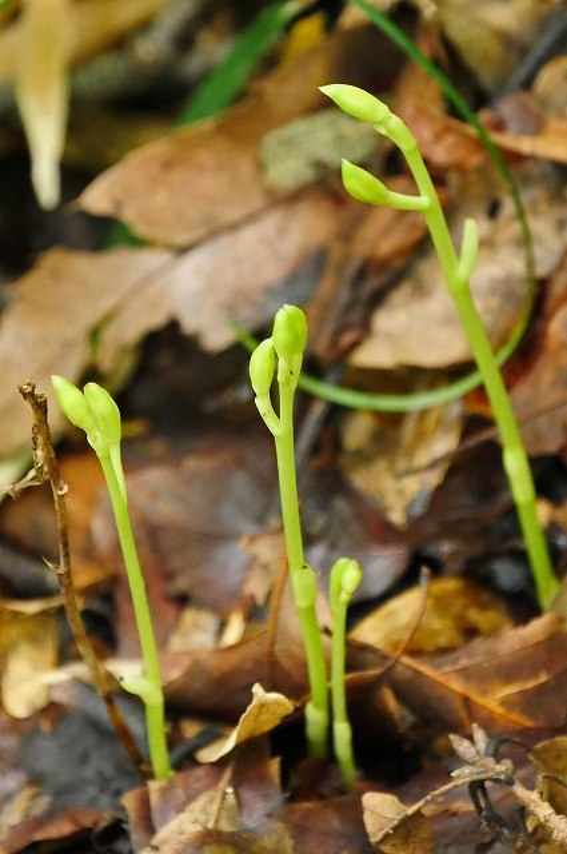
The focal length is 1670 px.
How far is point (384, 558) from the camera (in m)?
0.305
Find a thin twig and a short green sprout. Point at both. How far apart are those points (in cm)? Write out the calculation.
Thin twig: at (64, 565), depth ≈ 25.4 cm
Short green sprout: at (462, 304), depth ≈ 26.1 cm
Difference across the image ≈ 7.3 cm
Depth difference = 26.1 - 25.4 = 0.7 cm
Total distance = sqrt(difference across the image^2 + depth difference^2) = sqrt(7.3^2 + 0.7^2) = 7.3 cm
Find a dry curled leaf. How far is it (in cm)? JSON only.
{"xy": [251, 722], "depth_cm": 26.0}
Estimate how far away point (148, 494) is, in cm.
33.0
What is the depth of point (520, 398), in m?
0.307
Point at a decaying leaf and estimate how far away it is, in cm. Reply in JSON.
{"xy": [226, 148], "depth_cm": 36.3}
